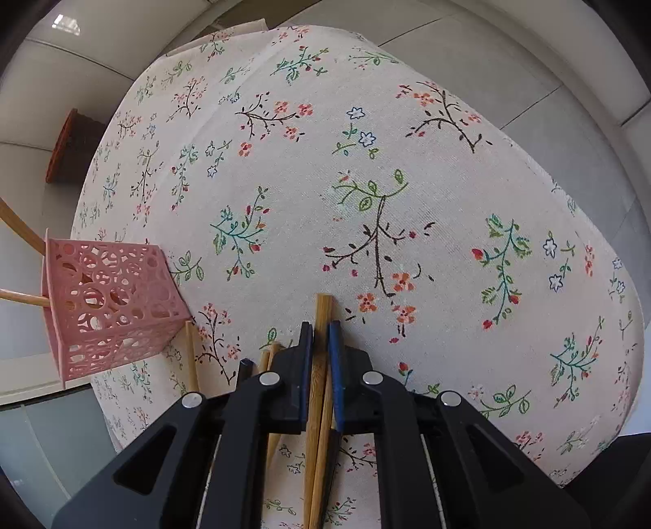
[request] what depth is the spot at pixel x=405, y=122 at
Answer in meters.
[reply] 0.110 m.
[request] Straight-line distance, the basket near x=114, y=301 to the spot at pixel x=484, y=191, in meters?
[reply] 0.209 m.
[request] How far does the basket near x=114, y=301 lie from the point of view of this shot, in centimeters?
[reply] 10.9 cm.
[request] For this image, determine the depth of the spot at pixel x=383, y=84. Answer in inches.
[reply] 4.4 in.
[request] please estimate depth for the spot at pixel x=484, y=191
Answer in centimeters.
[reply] 9.8 cm.
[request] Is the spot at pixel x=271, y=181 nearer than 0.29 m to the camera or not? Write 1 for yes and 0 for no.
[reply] 1
